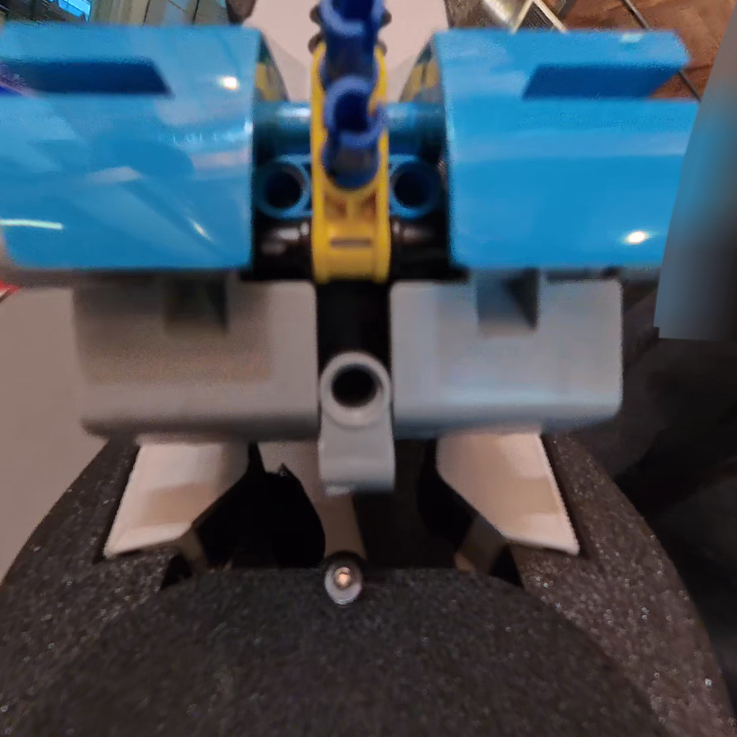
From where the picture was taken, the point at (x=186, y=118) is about 31 millimeters away.
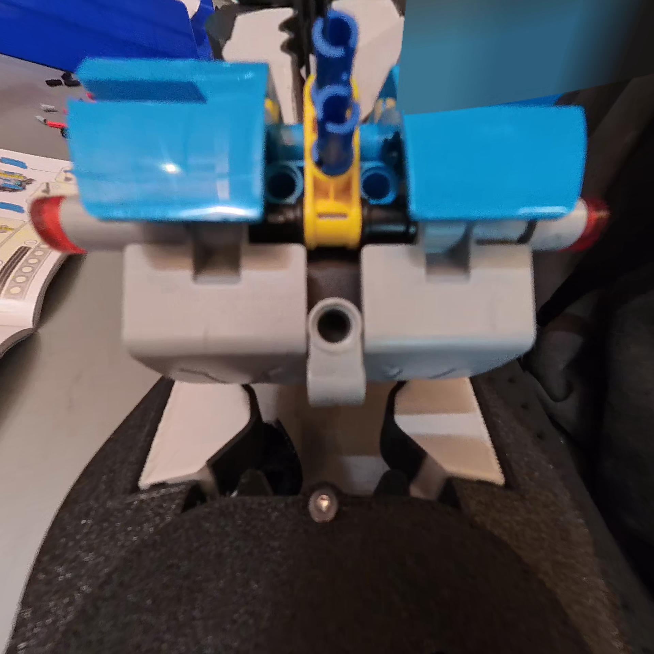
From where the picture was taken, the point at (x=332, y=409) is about 186 millimeters away.
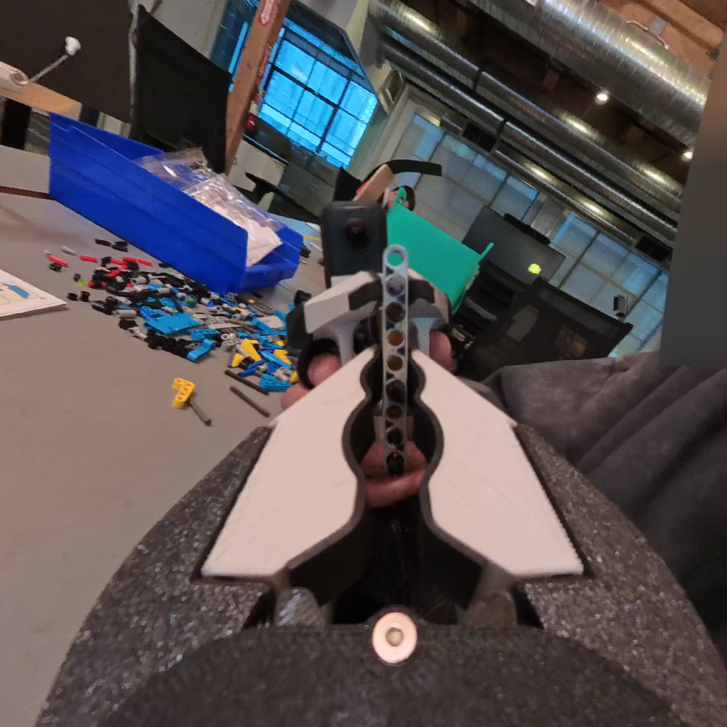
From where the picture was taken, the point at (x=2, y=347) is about 300 millimeters away.
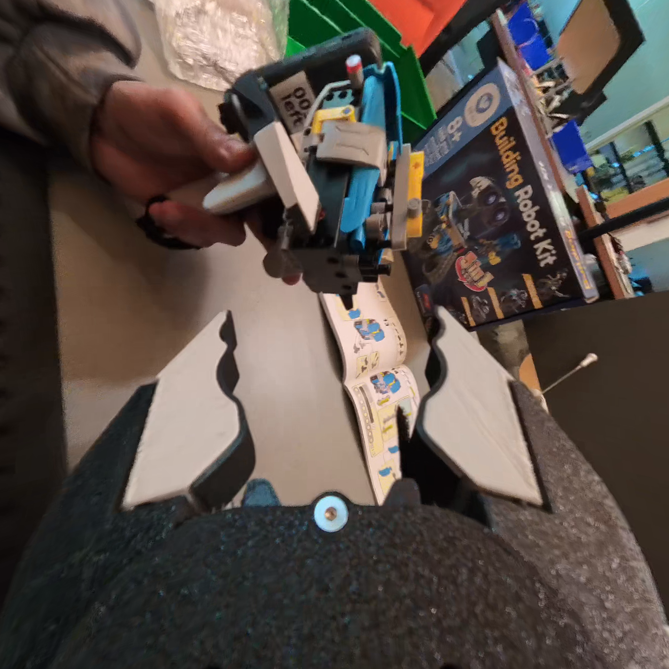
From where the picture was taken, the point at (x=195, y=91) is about 327 millimeters away.
